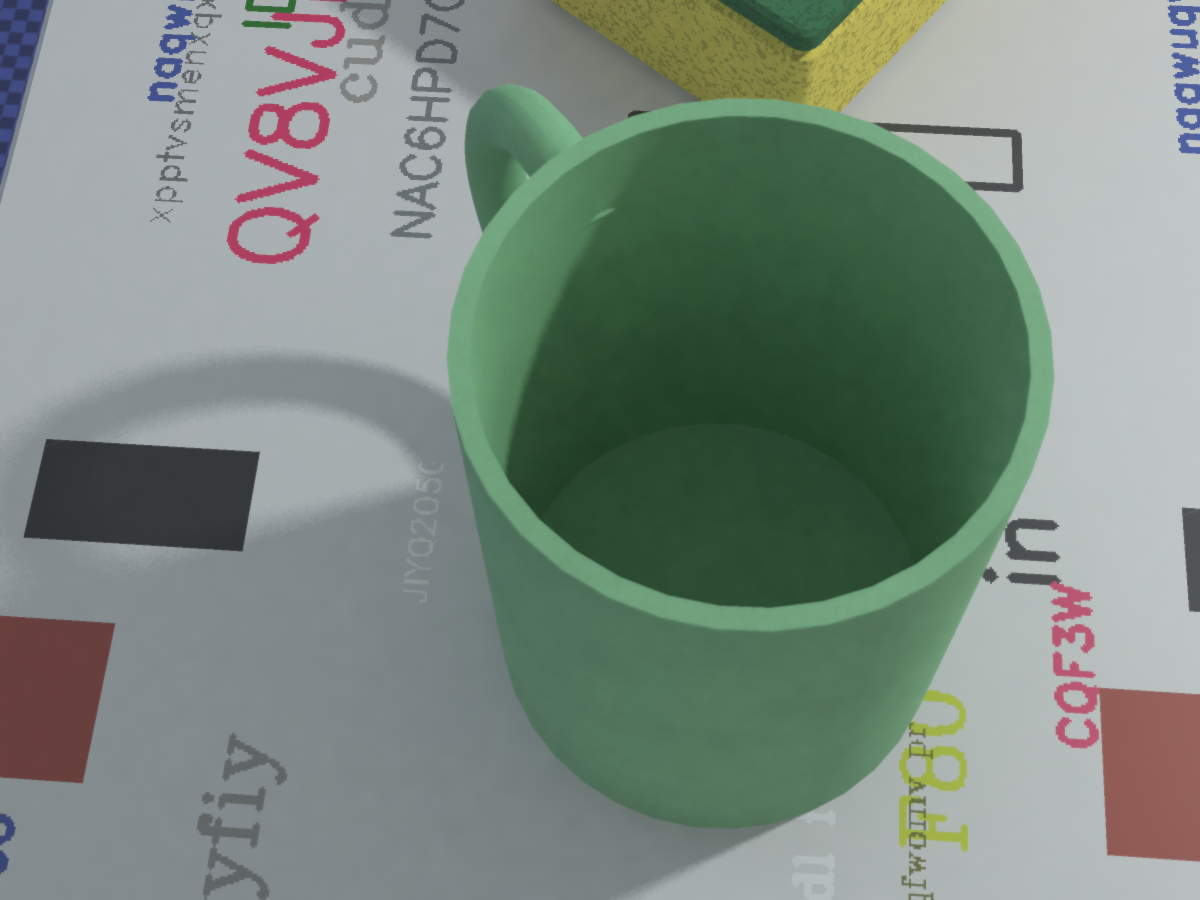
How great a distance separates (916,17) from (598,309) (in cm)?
12.8

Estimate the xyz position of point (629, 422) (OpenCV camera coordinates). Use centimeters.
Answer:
(0.5, -0.5, 32.6)

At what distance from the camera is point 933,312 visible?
0.870 ft

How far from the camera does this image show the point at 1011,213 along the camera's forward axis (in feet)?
1.174

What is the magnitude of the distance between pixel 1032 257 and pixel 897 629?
0.148 m

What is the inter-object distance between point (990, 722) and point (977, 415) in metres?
0.074

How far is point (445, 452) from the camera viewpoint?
1.106 feet

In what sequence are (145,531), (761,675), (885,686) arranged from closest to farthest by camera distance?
(761,675) → (885,686) → (145,531)

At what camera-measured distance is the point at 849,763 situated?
0.942 feet

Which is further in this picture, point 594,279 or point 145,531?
point 145,531

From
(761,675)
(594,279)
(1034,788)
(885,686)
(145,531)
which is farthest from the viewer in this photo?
(145,531)

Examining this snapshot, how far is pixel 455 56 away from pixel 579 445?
0.104 m

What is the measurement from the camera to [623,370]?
306 millimetres

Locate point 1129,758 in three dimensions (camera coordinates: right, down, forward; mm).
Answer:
(92, 54, 309)

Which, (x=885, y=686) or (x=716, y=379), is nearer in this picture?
(x=885, y=686)

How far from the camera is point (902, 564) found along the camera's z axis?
1.054ft

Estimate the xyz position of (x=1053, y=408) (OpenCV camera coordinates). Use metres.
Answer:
(0.087, -0.008, 0.339)

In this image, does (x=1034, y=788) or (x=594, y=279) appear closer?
(x=594, y=279)

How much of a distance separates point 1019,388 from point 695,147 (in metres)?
0.057

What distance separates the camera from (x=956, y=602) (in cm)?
24.0

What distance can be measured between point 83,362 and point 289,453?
1.83 inches

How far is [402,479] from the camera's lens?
0.335 meters

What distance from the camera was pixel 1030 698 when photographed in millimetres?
314
